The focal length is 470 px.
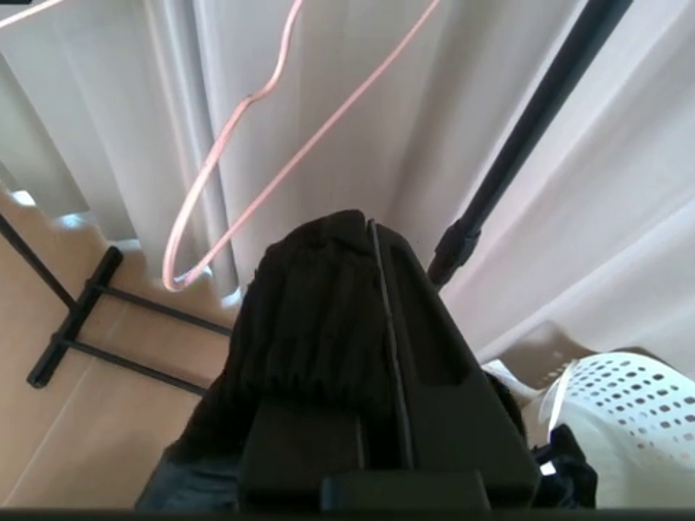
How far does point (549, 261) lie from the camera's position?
2.566ft

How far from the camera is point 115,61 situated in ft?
2.325

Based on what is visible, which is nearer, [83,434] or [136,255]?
[83,434]

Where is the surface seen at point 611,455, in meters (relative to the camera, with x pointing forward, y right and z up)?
(1.171, 0.639, -0.472)

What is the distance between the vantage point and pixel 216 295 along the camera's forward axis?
4.243 feet

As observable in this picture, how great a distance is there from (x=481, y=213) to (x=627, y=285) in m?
0.550

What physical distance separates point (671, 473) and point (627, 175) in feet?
2.740

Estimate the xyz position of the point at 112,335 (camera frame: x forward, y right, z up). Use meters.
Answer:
(1.200, -0.618, -0.195)

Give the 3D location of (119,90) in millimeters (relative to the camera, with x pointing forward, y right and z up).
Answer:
(754, -377, 281)

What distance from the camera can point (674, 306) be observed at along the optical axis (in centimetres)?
77.0

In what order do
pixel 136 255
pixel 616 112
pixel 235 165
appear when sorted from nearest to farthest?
pixel 616 112, pixel 235 165, pixel 136 255

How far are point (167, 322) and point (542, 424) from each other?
92.3 centimetres

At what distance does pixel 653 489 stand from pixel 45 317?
1.534 m

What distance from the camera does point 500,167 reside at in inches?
14.09

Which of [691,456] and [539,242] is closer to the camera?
[539,242]

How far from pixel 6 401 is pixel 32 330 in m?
0.182

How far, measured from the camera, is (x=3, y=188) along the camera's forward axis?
4.488 ft

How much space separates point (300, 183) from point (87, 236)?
2.831 feet

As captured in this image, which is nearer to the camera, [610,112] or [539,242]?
[610,112]

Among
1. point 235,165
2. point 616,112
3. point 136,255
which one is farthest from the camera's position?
point 136,255

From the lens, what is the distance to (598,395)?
45.25 inches

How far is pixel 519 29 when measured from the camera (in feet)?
1.559

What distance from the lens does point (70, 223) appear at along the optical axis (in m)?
1.345
